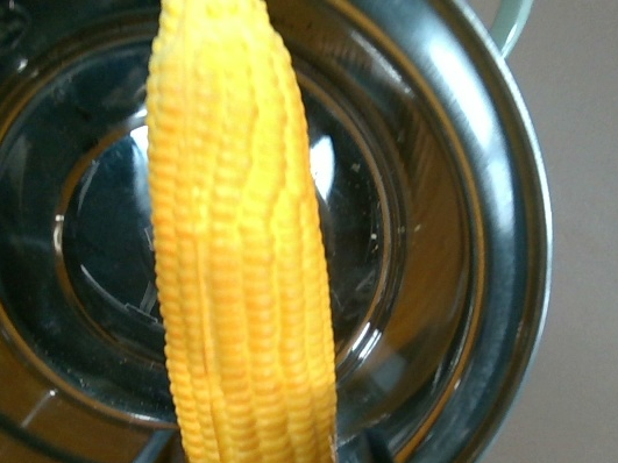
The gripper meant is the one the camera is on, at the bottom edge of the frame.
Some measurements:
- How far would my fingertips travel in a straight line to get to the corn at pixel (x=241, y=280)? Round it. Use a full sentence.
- The distance separating the corn at pixel (x=241, y=280) from the fingertips is 0.08 m.
